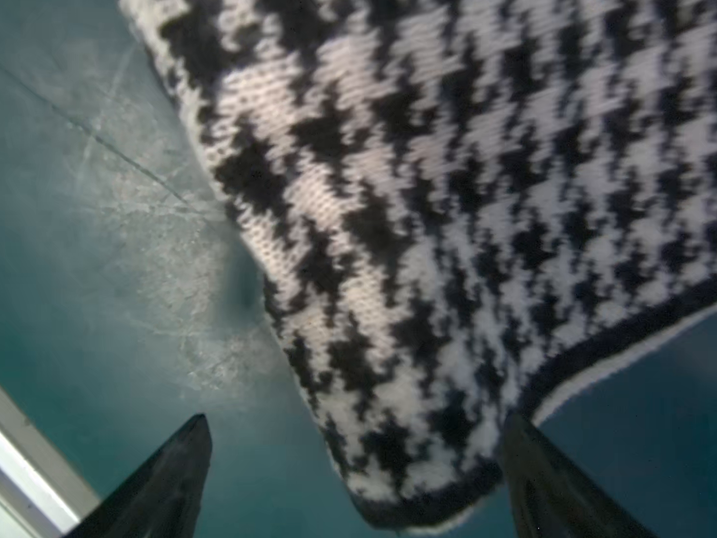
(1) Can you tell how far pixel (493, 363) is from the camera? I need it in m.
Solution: 0.127 m
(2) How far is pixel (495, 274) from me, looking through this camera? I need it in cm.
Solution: 12.7 cm
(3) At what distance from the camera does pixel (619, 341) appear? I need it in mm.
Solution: 149 mm
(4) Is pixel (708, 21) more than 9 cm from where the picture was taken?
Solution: yes
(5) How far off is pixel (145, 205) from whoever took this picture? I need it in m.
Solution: 0.111 m
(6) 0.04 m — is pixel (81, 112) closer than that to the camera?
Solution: no
